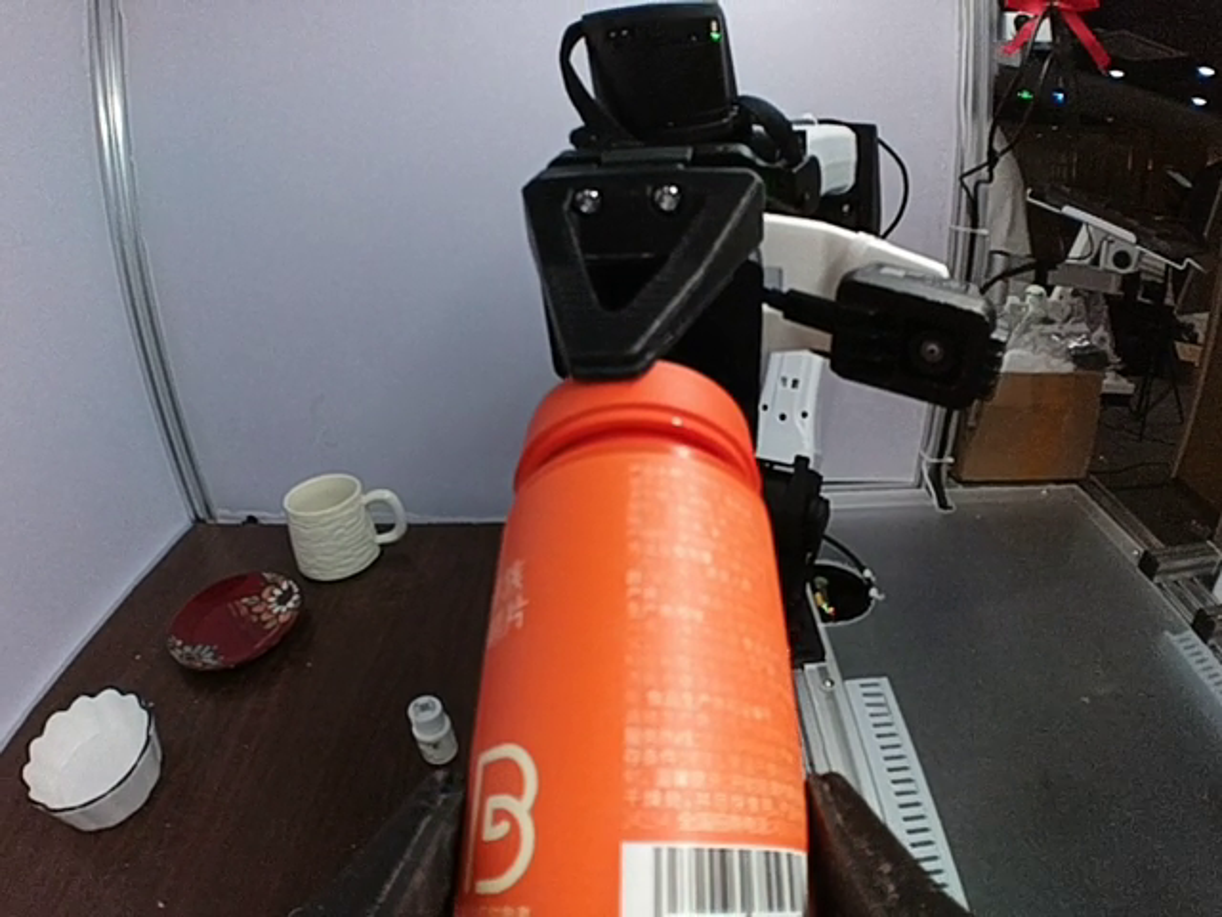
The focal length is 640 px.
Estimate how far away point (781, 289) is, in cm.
20.1
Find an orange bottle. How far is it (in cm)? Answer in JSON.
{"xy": [634, 788], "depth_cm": 6.9}
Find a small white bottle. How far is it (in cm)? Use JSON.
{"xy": [430, 725], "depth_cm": 42.1}
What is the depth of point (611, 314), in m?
0.130
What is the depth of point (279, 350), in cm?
71.7
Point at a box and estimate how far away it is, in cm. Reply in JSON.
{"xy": [1033, 434], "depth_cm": 72.9}
